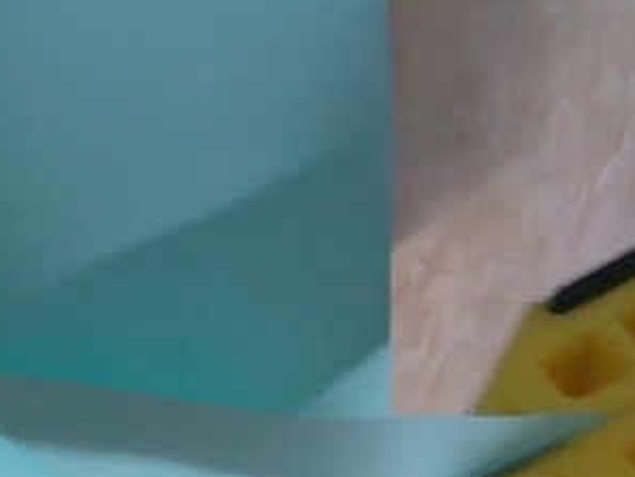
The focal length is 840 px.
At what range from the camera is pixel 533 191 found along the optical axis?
248mm

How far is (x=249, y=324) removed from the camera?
14.9 centimetres

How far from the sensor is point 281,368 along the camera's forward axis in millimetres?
159

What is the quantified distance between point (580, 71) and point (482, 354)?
92 mm

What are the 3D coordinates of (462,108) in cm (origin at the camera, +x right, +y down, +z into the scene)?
(3.3, -3.0, 20.4)

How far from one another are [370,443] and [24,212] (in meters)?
0.053

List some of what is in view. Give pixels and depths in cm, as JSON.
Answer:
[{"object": "sheet", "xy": [120, 114], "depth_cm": 11.9}]

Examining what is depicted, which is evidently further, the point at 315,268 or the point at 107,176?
the point at 315,268

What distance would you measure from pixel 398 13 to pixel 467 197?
55mm

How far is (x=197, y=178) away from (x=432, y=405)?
108 millimetres

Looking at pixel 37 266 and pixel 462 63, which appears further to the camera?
pixel 462 63

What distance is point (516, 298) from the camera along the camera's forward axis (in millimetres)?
249

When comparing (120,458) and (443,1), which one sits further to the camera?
(443,1)

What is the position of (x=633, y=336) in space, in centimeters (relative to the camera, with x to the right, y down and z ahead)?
(4.4, 1.4, 12.3)

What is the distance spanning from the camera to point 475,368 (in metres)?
0.233

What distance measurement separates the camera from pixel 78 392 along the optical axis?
11.9 centimetres

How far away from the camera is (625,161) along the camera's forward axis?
313 millimetres

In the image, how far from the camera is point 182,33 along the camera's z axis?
5.01 inches
